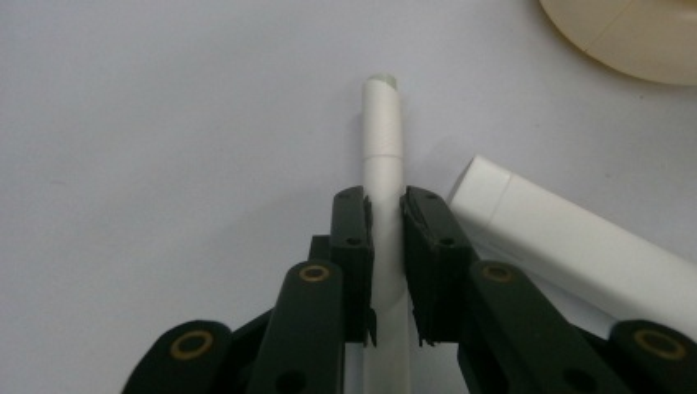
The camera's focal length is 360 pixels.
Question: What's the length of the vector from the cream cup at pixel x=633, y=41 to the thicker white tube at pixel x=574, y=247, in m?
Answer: 0.071 m

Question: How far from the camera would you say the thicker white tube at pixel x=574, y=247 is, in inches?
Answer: 3.8 in

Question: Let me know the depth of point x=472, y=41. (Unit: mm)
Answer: 136 mm

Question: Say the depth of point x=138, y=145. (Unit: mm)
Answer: 127 mm

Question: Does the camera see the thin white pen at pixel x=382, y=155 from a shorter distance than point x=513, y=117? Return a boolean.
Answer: True

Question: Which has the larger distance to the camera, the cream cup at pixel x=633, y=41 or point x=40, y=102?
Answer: Point x=40, y=102

